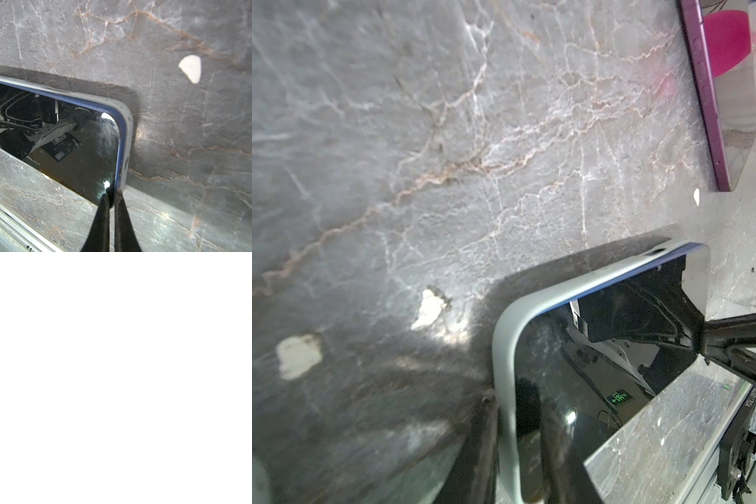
Based on this wrist cam shot, is the pale grey phone case at 129,131 left of where the TCP is now? (yes/no)
Answer:
No.
I need the approach-axis distance from the fingertips to the pale grey phone case at 129,131. Use millimetres. A rough figure will do. Just the number.
Answer:
11
Up or down in my own frame, to aim at the pale grey phone case at 129,131?
Answer:
up
